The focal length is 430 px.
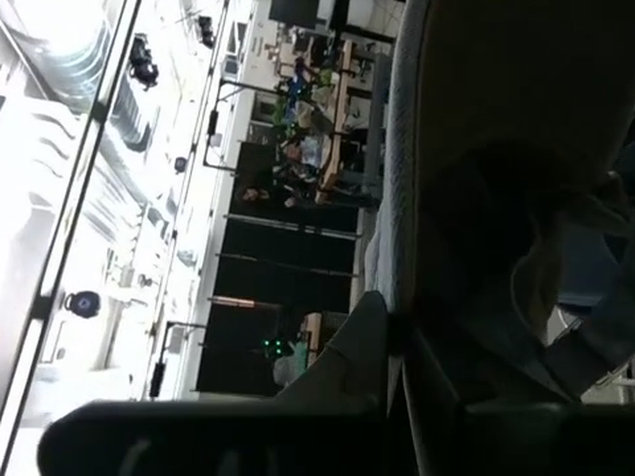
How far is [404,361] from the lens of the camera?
8.8 cm

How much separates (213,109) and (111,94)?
1.302 m

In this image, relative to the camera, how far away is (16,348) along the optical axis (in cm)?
274.5

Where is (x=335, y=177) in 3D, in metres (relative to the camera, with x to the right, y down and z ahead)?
(0.164, -0.524, 3.746)

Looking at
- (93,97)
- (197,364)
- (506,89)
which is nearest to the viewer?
(506,89)

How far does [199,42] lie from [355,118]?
5.560ft

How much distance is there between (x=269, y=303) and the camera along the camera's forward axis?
419.9 centimetres

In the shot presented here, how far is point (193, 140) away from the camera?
427.0cm

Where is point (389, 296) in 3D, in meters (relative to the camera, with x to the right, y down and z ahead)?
(0.017, 0.013, 0.097)

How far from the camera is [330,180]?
3.686 m

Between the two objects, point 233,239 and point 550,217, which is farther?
point 233,239

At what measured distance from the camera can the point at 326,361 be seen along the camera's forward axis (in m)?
0.070

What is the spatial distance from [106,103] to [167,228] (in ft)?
4.980

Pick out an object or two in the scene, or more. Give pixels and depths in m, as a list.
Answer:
- cap (532, 172): 0.146 m

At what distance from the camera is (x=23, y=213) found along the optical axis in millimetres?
2636

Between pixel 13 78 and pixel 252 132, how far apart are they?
1.904 metres

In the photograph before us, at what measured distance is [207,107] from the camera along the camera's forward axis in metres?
4.254

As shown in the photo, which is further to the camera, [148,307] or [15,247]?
[148,307]
